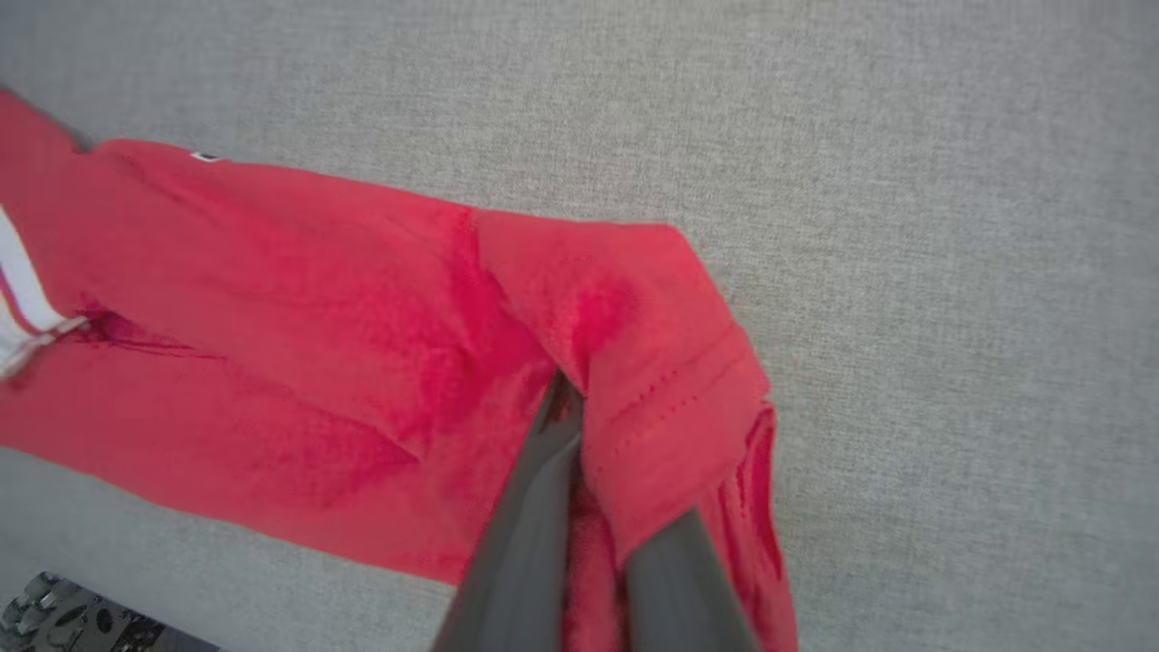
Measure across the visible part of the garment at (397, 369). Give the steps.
Real size ≈ 13.4 cm
Opposite edges: (359, 561), (432, 199)
Size in pixels = √((432 - 359)² + (561 - 199)²) = 369 px
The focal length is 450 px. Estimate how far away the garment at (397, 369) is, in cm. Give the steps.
Depth = focal length · real size / size in pixels = 450 · 13.4 / 369 = 16.3 cm
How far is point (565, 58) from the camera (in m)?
0.155
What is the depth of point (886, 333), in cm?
13.6
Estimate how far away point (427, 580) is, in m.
0.163
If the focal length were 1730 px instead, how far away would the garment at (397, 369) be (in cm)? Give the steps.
Depth = focal length · real size / size in pixels = 1730 · 13.4 / 369 = 62.8 cm
